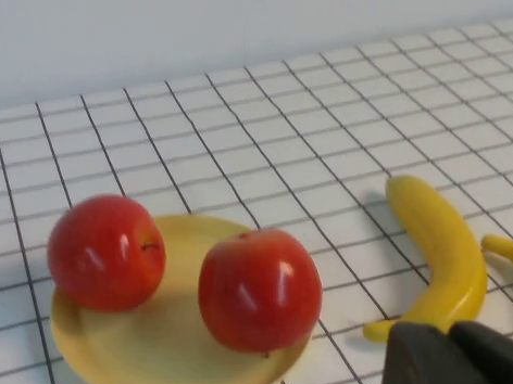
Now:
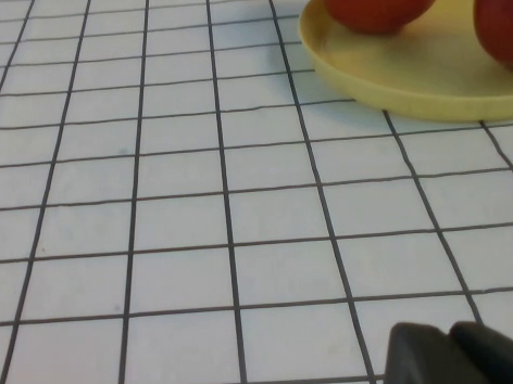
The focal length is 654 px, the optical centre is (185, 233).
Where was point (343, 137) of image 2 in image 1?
out of view
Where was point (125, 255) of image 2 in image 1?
out of view
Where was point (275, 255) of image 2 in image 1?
out of view
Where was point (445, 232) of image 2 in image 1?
out of view
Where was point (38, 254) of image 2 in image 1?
out of view
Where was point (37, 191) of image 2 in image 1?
out of view
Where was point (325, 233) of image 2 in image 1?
out of view
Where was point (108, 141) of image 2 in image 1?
out of view
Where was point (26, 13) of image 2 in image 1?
out of view
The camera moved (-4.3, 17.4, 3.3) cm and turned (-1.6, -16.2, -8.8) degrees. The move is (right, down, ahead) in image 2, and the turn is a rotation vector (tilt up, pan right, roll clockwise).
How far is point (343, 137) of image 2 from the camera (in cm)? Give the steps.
Match in image 1: out of view, so can't triangulate
Depth ≈ 36.6 cm
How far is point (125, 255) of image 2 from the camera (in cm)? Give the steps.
Match in image 1: out of view, so can't triangulate
Depth ≈ 31.5 cm
